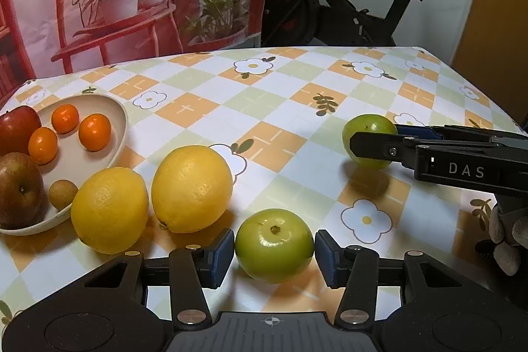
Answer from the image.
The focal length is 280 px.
Suppose the frame gets spun around a half turn. Would the exercise bike seen at (293, 17) then be to the left or right of the orange seen at (94, 127)?
a: right
b: left
b

Pulled directly away from the camera, would the orange seen at (94, 127) lead the way ahead of the light green apple seen at (273, 241)?
a: yes
b: no
a

Dragging both straight at the camera, does the light green apple seen at (273, 241) reach it after the exercise bike seen at (293, 17)?
a: yes
b: no
b

Someone says the exercise bike seen at (293, 17) is farther from the camera than the orange seen at (94, 127). Are they right?
a: no
b: yes
b

